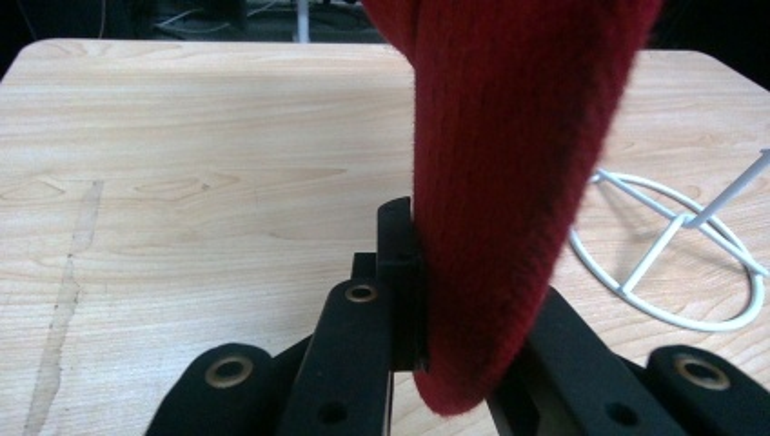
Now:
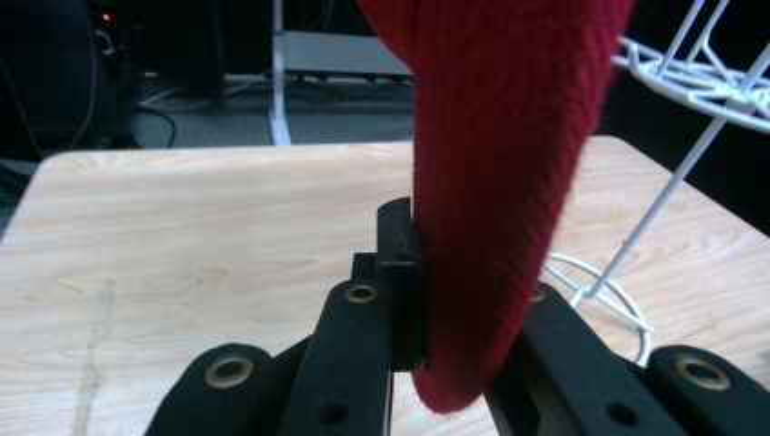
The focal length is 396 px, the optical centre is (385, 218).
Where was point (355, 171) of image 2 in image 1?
[392, 74]
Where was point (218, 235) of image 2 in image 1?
[228, 136]
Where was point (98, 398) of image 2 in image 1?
[78, 316]
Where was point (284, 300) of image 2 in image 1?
[306, 214]
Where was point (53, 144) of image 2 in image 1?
hidden
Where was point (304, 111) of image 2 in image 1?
[330, 37]
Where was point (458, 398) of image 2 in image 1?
on the gripper
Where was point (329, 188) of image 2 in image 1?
[361, 90]
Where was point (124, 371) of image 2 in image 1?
[110, 286]
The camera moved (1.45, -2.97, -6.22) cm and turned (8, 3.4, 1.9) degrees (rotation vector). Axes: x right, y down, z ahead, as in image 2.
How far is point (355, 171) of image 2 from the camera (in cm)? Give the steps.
In image 1: (392, 74)
Lens distortion: small
Without the rotation = (392, 74) rotated by (-8, -3.4, -1.9) degrees = (365, 134)
Disparity in y = 134 - 171 = -37 px
Pixels from centre = 134 - 218 = -84 px
Depth = (focal length * move down - pixels from centre * move ahead) / disparity = (396 * (-2.97) - (-84) * (-6.22)) / (-37) = (-1176.12 - 522.48) / (-37) = -1698.6 / (-37) = 45.9 cm
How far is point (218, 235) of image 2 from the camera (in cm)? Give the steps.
In image 1: (228, 136)
Lens distortion: small
Without the rotation = (228, 136) rotated by (-8, -3.4, -1.9) degrees = (201, 197)
Disparity in y = 197 - 235 = -38 px
Pixels from centre = 197 - 218 = -21 px
Depth = (focal length * move down - pixels from centre * move ahead) / disparity = (396 * (-2.97) - (-21) * (-6.22)) / (-38) = (-1176.12 - 130.62) / (-38) = -1306.74 / (-38) = 34.4 cm
